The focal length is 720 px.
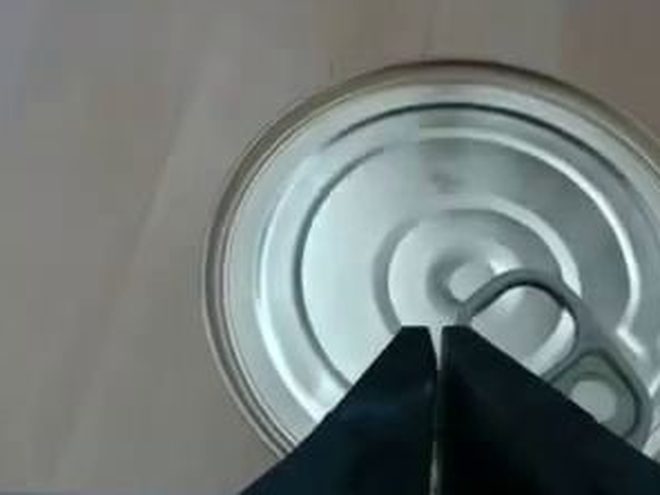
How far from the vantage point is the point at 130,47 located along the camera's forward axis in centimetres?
19.0

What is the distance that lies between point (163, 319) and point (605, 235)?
0.295ft

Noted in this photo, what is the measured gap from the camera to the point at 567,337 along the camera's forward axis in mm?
116

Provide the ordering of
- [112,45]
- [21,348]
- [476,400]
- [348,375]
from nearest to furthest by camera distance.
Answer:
[476,400], [348,375], [21,348], [112,45]

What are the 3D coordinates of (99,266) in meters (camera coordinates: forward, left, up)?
(0.160, 0.050, -0.004)

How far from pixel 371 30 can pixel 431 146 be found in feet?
0.250

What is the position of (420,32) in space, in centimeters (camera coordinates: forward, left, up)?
(19.2, -2.4, 5.7)

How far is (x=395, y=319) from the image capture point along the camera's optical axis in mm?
119

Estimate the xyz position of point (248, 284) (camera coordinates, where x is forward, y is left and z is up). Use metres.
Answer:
(0.118, 0.013, -0.006)

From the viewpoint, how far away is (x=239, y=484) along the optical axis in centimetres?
13.8

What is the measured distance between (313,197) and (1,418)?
0.255 ft

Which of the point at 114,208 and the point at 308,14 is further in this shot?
the point at 308,14

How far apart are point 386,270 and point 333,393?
23mm

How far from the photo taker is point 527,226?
12.6cm

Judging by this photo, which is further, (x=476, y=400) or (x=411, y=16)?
(x=411, y=16)

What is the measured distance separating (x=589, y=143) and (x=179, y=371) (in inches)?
3.58

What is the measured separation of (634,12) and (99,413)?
0.170 meters

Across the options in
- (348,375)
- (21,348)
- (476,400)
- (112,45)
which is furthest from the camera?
(112,45)

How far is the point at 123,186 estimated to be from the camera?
16.9 cm

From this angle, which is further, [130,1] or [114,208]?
[130,1]

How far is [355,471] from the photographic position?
0.065m

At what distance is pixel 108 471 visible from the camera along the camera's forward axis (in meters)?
0.139

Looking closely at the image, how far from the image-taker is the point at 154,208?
0.167 meters
